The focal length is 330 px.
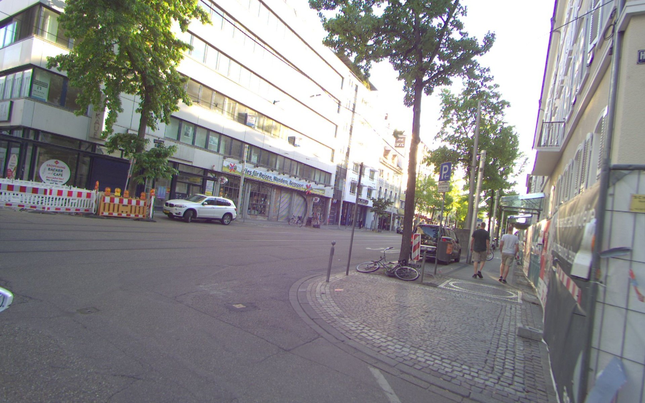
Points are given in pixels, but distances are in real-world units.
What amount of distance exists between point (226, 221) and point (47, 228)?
12542 millimetres

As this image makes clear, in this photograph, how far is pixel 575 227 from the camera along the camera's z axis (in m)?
3.01

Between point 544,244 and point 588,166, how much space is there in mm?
1939

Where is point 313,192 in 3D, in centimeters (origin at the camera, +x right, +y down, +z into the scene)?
(-121, -207, 4013)

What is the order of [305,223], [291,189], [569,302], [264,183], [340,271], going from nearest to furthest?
[569,302]
[340,271]
[264,183]
[291,189]
[305,223]

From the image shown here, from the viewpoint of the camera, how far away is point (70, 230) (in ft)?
32.8

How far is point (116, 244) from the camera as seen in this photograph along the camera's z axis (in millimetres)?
8696

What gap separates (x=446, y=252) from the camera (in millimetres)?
10172

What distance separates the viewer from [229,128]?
28.0 metres

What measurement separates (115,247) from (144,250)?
2.14 feet

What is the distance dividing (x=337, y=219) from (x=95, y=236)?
4090 centimetres

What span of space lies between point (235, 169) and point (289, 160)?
879cm

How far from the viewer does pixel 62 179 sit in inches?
734

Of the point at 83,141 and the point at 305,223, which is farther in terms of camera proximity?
the point at 305,223

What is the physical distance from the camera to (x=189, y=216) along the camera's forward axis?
19.5 meters

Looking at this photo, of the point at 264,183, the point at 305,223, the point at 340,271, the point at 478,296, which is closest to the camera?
the point at 478,296

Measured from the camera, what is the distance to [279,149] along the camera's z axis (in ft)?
111

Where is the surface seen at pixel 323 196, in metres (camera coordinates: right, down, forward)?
(-0.02, -1.75, 42.26)

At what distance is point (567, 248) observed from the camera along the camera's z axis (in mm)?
3389

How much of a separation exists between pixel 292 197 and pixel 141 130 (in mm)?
21001

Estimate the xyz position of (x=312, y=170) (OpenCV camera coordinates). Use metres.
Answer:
(-1.39, -4.80, 41.07)

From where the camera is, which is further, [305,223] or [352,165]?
[352,165]

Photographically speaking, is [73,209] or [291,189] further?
[291,189]
